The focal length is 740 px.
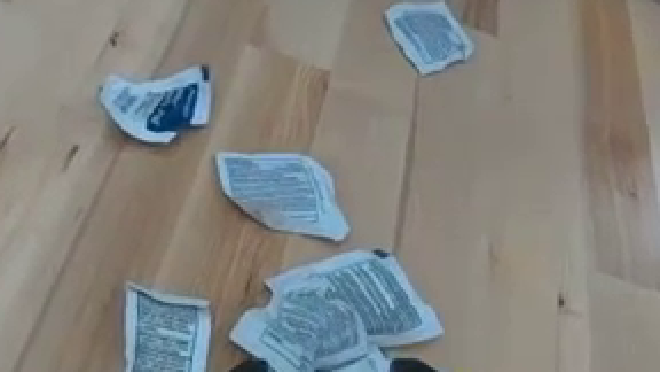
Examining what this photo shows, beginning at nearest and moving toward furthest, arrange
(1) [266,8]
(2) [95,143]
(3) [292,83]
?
(2) [95,143]
(3) [292,83]
(1) [266,8]

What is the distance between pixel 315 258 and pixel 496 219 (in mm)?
93

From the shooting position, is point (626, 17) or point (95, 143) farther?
point (626, 17)

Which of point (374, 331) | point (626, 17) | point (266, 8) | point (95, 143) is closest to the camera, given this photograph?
point (374, 331)

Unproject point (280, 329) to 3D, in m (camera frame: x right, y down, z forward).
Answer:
(-0.018, 0.050, 0.256)

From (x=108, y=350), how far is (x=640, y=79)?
349 mm

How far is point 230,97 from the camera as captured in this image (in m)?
0.341

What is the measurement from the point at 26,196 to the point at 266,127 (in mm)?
110

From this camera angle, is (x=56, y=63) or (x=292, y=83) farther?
(x=292, y=83)

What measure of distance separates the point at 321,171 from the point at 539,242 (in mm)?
102

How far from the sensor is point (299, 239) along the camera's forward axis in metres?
0.297

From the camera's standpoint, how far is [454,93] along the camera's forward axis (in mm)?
391

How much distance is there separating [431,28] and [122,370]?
267 millimetres

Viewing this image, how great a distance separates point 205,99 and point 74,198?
0.078 metres

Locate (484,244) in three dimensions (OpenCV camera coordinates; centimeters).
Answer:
(6.6, 2.6, 32.8)

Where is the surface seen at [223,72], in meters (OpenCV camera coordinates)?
(-0.050, -0.052, 0.351)

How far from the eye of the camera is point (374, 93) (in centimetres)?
37.3

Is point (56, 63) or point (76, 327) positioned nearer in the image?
point (76, 327)

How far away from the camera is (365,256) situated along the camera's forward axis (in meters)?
0.298

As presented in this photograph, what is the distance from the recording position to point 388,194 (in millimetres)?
329

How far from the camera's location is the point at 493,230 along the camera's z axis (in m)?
0.335

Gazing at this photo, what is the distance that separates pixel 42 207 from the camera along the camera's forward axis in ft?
0.887

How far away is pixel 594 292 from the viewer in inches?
12.88
